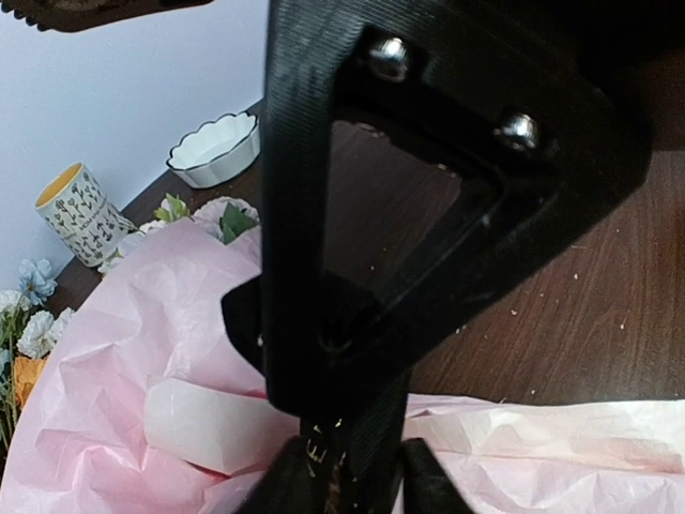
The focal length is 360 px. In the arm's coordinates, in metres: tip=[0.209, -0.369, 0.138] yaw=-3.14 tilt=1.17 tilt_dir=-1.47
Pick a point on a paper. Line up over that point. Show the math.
Paper: pixel (148, 329)
Where the gripper would land: (355, 454)
Offset right in the picture ≈ -0.102 m
Offset up in the picture ≈ 0.055 m
Picture right, in the arm's axes = (cos(yaw), sin(yaw)) = (cos(-3.14), sin(-3.14)) = (-1.000, -0.002)
Picture up, in the arm's axes = (-sin(yaw), cos(yaw)) = (0.002, -1.000)
Move = offset right · picture right + offset up · picture up = -0.102 · (-1.000, -0.002) + 0.055 · (0.002, -1.000) = (0.102, -0.055) m
Goal = tip + move = (0.209, -0.369) + (0.102, -0.055) = (0.311, -0.424) m
Length of the move = √(0.102² + (-0.055)²) = 0.116 m
Lined up before moving (within 0.02 m)? 0.116 ≥ 0.02, so no
